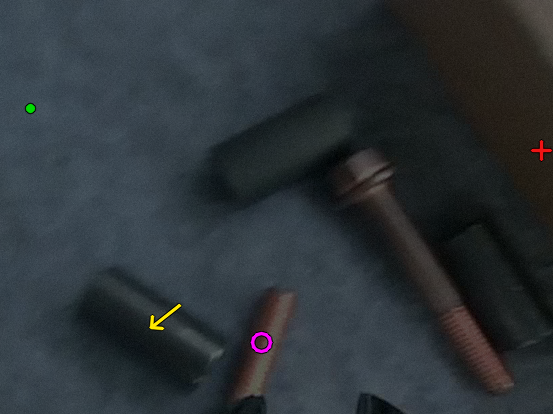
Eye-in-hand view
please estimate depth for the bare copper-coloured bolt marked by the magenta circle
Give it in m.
0.157
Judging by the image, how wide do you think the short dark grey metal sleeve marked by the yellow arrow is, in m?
0.015
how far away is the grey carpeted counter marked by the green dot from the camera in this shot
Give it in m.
0.160
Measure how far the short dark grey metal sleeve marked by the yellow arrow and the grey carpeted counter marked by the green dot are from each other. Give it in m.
0.069
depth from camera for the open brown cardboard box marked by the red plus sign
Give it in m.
0.151
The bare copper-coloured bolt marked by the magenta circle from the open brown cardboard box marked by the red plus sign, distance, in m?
0.085
